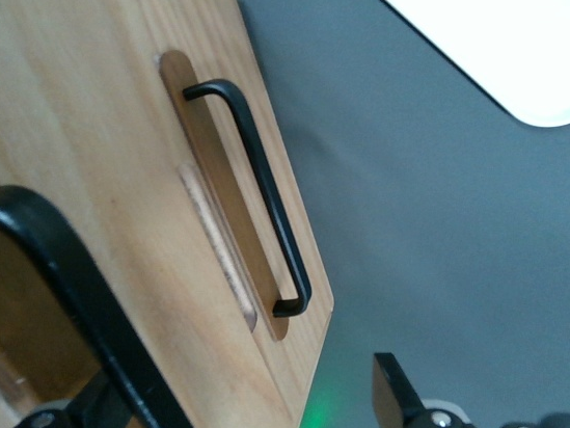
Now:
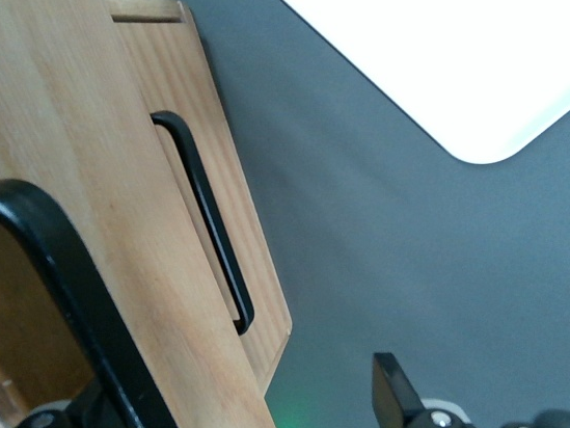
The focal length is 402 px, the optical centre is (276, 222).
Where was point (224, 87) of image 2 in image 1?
[264, 54]
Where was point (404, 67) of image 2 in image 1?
[467, 22]
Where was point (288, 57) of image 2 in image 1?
[335, 17]
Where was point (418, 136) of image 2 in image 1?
[478, 99]
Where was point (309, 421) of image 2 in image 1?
[349, 396]
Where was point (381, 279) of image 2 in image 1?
[430, 253]
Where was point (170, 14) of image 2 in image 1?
out of view
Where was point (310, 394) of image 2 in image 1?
[351, 370]
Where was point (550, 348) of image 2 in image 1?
out of view
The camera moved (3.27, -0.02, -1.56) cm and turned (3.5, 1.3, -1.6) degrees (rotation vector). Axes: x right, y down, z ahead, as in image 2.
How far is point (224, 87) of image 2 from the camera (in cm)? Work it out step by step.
Match in image 1: (264, 54)
Lens distortion: small
Corrected for the turn = (264, 54) rotated by (-3.5, -1.3, 1.6) degrees = (260, 82)
Parallax in x = 260 − 224 = 36 px
Pixels from centre = 260 − 276 = -16 px
Depth = (focal length × move right − pixels from centre × move ahead) ÷ parallax = (402 × 3.27 − (-16) × (-1.56)) ÷ 36 = (1314.54 − 24.96) ÷ 36 = 1289.58 ÷ 36 = 35.8 cm
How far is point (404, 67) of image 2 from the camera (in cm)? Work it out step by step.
Match in image 1: (467, 22)
Lens distortion: small
Corrected for the turn = (467, 22) rotated by (-3.5, -1.3, 1.6) degrees = (456, 59)
Parallax in x = 456 − 404 = 52 px
Pixels from centre = 456 − 276 = 180 px
Depth = (focal length × move right − pixels from centre × move ahead) ÷ parallax = (402 × 3.27 − 180 × (-1.56)) ÷ 52 = (1314.54 − (-280.8)) ÷ 52 = 1595.34 ÷ 52 = 30.7 cm
